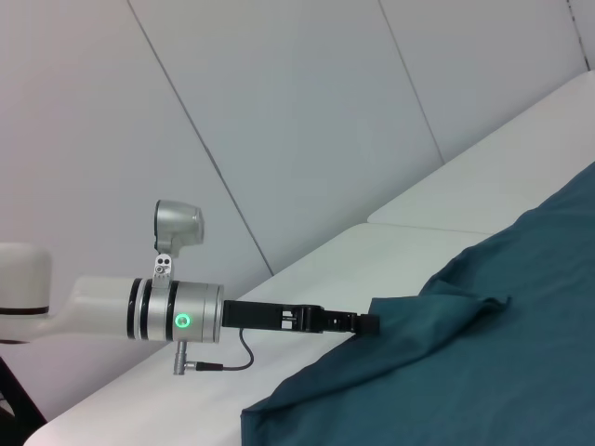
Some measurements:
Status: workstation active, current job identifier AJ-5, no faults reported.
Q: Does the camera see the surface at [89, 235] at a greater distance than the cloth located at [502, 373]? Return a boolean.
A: true
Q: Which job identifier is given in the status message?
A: AJ-5
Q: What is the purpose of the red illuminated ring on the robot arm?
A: The illuminated ring is green, not red; its purpose is not shown.
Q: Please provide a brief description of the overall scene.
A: A white and silver robot arm with a black gripper extends from the left over a white surface. Dark teal fabric lies on the surface, with a raised fold at the gripper's tip. A plain, light grey panelled backdrop stands behind the surface.
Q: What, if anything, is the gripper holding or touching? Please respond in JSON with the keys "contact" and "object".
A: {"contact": true, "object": "dark teal fabric"}
